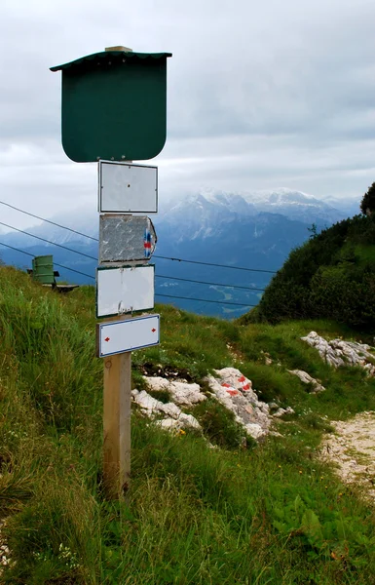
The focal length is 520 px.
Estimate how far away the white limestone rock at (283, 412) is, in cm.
919.1
